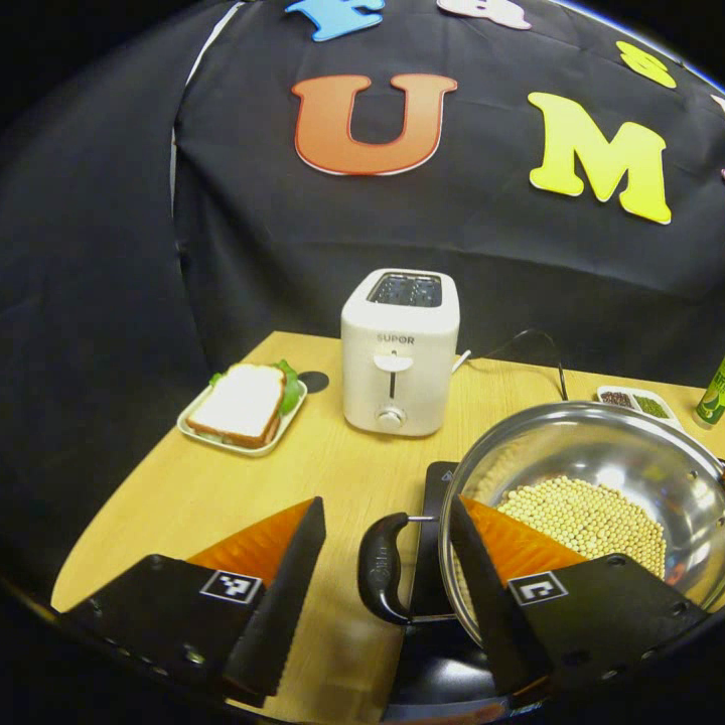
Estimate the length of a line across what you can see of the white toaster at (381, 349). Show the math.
Real size ≈ 10.9 cm
Edges: (342, 346), (455, 357)
Apparent size = √((455 - 342)² + (357 - 346)²) = 114 px
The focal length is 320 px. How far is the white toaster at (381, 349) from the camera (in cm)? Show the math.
Depth = focal length × real size / apparent size = 320 × 10.9 / 114 = 30.6 cm
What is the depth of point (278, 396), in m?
0.339
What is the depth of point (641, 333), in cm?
54.9
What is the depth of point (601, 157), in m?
0.386
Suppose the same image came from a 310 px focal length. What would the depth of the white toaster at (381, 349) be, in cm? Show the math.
Depth = focal length × real size / apparent size = 310 × 10.9 / 114 = 29.6 cm
